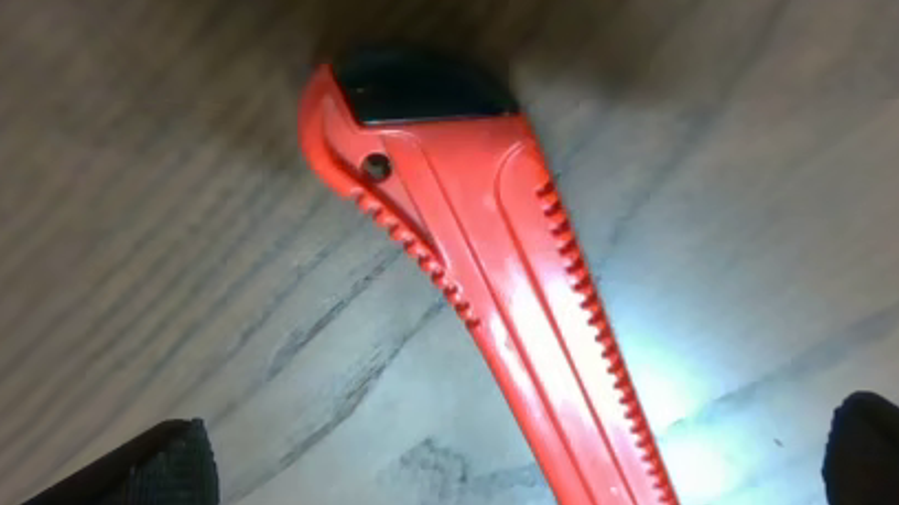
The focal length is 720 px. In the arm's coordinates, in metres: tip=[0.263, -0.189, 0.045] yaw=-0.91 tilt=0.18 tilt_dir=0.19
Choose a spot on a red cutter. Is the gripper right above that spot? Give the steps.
Red cutter: pixel (499, 294)
Where the gripper would land: (484, 337)
Error right in the image ~ 0.003 m
Error up in the image ~ 0.009 m
Image right, in the arm's axes = (cos(yaw), sin(yaw)) = (cos(-0.91), sin(-0.91)) = (0.614, -0.790)
Image up, in the arm's axes = (-sin(yaw), cos(yaw)) = (0.790, 0.614)
Move = error right * image right + error up * image up = 0.003 * (0.614, -0.790) + 0.009 * (0.790, 0.614) = (0.009, 0.003) m
New position = tip + move = (0.263, -0.189) + (0.009, 0.003) = (0.272, -0.186) m
Distance to move = sqrt(0.009**2 + 0.003**2) = 0.009 m
Lined up (within 0.02 m)? 0.009 < 0.02, so yes
